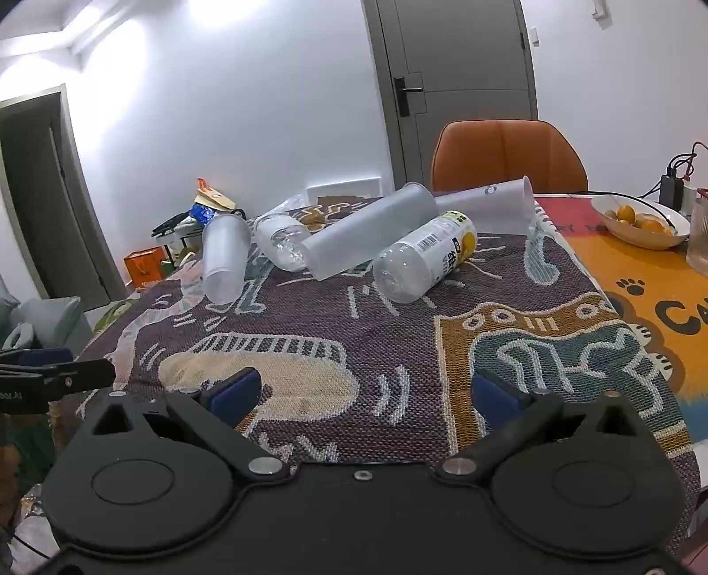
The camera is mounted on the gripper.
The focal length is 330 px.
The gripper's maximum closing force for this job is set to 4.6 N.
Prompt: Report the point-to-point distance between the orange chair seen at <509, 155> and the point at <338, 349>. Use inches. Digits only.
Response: 32.3

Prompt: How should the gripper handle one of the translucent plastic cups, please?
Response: Gently, with a light grip.

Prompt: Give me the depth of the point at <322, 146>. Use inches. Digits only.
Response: 68.5

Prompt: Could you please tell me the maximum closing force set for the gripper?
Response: 4.6 N

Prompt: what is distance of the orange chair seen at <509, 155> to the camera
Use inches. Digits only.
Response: 32.4

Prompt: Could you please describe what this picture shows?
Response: A black robot gripper faces a table covered with a patterned woven cloth, on which several clear bottles and translucent cups lie on their sides, with a chair and a grey door behind.

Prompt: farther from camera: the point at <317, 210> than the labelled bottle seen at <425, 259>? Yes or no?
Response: Yes.

